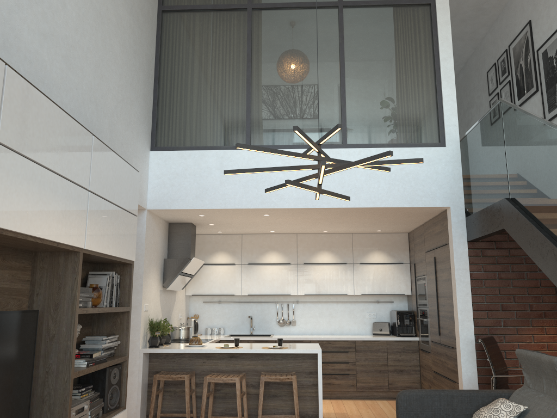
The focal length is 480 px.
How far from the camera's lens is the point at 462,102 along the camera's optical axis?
8.93 m

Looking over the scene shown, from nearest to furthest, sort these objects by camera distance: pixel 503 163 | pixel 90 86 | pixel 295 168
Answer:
1. pixel 295 168
2. pixel 90 86
3. pixel 503 163

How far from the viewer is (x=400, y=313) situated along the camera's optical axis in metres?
7.10

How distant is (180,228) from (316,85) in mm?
2572

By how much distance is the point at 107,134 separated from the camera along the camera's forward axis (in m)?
4.43

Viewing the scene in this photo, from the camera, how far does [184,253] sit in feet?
21.0

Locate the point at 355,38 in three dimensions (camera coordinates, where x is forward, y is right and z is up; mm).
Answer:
(5904, 942, 2087)

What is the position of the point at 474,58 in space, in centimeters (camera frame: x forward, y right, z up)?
(831, 338, 259)

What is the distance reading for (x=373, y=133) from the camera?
5667 millimetres

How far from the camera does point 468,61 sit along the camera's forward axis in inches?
339

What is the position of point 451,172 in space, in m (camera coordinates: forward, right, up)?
(5.50, 1.97, 0.42)

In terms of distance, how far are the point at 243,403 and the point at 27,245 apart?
320 centimetres

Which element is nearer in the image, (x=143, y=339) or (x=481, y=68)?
(x=143, y=339)

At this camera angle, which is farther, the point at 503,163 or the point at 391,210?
the point at 391,210

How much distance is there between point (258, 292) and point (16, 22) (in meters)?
5.19

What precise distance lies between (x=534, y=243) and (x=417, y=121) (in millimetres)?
2297

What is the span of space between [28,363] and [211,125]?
11.7 feet

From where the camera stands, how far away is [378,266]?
24.2 feet

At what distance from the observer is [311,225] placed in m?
6.70

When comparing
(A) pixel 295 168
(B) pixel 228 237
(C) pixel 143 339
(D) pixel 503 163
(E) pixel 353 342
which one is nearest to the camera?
(A) pixel 295 168

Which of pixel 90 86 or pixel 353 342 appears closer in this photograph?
pixel 90 86

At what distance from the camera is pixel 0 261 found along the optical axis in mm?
2790

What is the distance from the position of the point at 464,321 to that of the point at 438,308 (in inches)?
29.2
